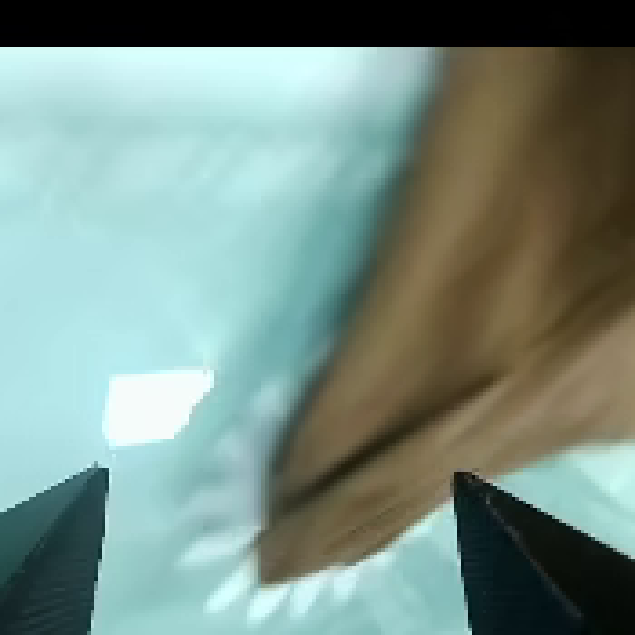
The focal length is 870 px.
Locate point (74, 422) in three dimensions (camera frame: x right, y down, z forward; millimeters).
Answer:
(-61, 26, 215)

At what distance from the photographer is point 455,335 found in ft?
0.94

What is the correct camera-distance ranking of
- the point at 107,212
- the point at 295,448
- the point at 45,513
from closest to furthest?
the point at 45,513 → the point at 107,212 → the point at 295,448

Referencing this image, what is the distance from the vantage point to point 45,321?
0.20 meters

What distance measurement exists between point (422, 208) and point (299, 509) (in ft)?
0.35

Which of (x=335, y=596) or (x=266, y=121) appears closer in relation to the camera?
(x=266, y=121)

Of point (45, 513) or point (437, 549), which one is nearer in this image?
point (45, 513)

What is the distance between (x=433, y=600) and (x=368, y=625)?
0.04 metres

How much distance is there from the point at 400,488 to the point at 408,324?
0.07 meters

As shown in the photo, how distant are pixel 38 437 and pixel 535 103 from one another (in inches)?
6.37

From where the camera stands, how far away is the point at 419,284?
0.881 feet

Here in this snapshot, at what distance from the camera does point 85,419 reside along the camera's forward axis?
0.22 metres

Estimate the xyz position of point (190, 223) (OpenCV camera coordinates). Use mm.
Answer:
(-31, -23, 212)

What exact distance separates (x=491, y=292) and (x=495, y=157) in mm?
48

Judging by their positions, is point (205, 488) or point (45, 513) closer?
point (45, 513)

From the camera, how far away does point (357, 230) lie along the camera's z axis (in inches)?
9.59

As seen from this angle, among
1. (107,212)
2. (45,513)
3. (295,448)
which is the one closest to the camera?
(45,513)

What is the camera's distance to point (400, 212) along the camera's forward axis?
250mm

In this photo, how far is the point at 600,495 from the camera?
412 mm

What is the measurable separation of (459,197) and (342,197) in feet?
0.12

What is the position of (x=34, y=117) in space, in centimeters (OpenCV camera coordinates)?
(-5.7, -4.0, 17.7)

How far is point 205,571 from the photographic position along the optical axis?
27.1 centimetres

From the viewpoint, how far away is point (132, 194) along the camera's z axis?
0.655 feet
